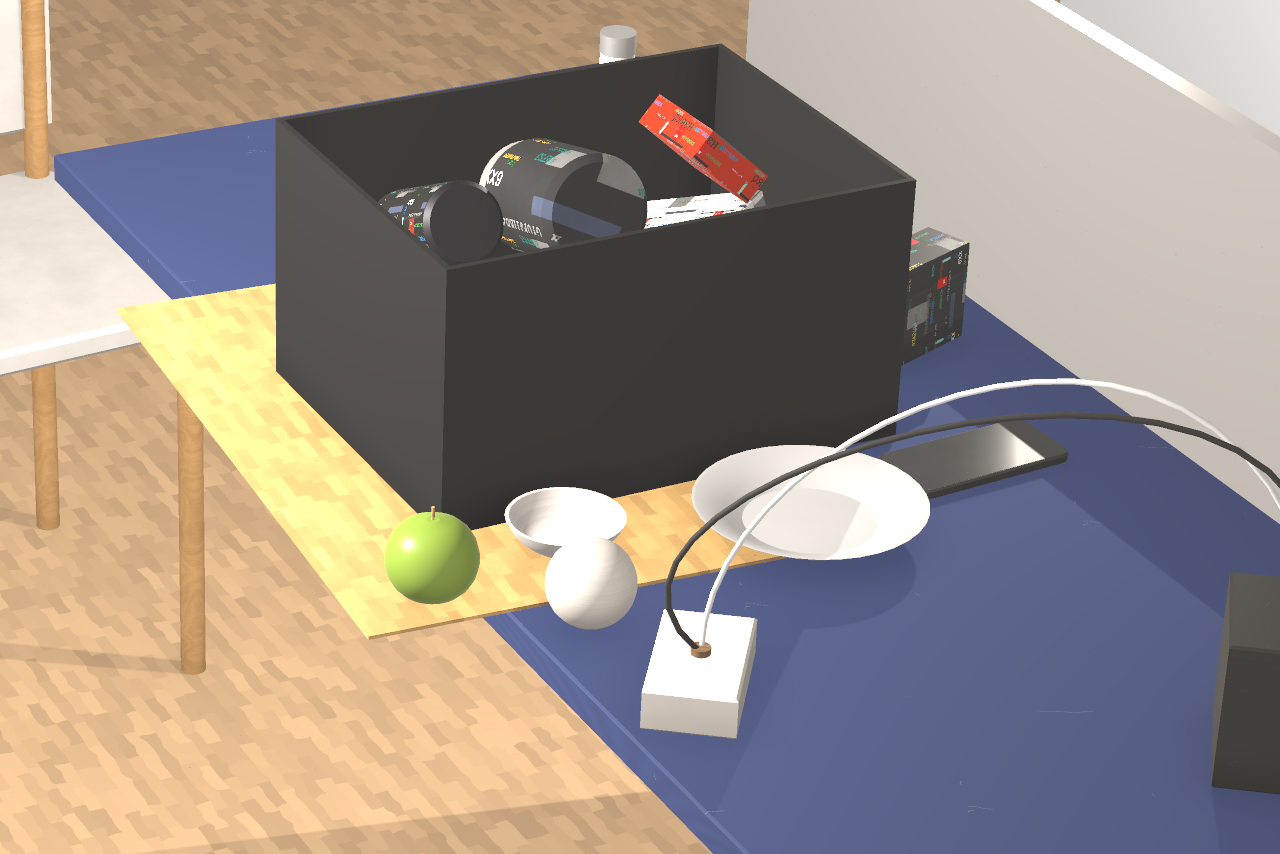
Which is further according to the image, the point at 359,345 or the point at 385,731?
the point at 385,731

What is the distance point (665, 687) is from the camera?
105.80 inches

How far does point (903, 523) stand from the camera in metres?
2.94

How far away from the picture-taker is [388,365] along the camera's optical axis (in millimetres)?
2945

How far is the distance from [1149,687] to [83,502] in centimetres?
224.0

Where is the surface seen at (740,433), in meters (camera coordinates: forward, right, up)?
(3.019, 0.077, -0.005)

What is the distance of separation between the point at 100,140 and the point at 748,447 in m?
2.87

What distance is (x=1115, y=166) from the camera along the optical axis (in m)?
3.33

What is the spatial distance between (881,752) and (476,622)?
74.57 inches

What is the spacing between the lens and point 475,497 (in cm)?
292.0

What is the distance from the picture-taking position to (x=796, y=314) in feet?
9.83

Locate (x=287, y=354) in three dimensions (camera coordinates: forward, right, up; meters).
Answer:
(3.121, -0.281, 0.058)

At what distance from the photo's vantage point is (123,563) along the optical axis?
4.63m

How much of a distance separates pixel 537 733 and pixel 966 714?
1.65 m

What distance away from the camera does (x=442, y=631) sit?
4.52 meters

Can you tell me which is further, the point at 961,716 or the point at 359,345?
the point at 359,345

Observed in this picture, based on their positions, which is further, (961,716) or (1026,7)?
(1026,7)

